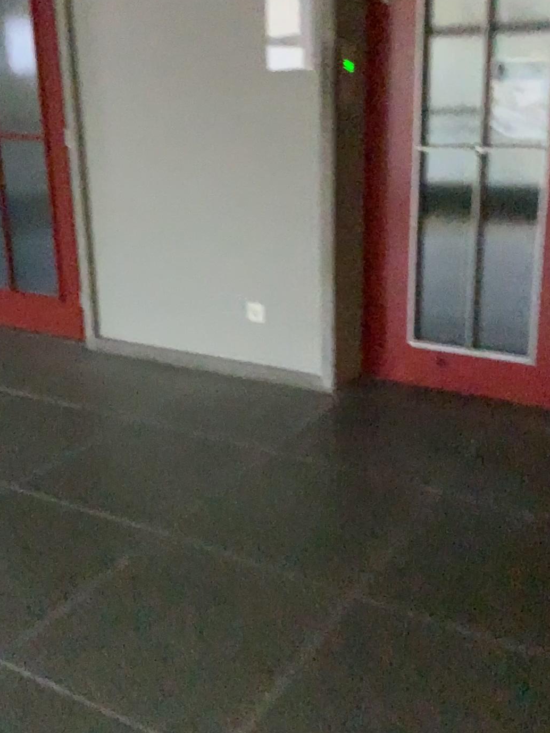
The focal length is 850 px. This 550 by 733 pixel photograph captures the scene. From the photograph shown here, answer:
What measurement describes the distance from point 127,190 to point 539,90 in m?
1.96

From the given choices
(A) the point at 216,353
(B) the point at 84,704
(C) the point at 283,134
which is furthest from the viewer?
(A) the point at 216,353

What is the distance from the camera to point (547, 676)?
2103 millimetres

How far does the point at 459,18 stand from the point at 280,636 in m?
2.49

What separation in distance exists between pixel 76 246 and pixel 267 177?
48.6 inches

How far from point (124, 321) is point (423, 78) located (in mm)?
1934

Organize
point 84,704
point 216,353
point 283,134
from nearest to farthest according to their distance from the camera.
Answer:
point 84,704
point 283,134
point 216,353

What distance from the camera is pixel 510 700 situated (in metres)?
2.02

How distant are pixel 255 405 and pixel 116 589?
1.42m

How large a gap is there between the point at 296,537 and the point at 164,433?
967 mm

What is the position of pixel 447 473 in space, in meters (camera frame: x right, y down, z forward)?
(0.62, 0.38, 3.12)

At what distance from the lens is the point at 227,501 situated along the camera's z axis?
294 cm

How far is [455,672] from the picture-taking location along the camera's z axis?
2119 mm

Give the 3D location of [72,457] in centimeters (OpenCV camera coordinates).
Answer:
(-78, 35, 328)

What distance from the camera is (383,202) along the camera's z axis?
3722mm

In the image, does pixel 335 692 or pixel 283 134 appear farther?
pixel 283 134

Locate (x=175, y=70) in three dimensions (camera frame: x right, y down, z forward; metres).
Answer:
(-0.45, -1.35, 3.79)

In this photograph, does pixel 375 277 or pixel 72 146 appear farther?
pixel 72 146

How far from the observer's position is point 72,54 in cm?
405

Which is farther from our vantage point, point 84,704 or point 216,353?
point 216,353

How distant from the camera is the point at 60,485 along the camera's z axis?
10.1ft

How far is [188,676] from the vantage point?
2102 mm

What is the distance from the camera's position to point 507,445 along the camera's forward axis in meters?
3.33
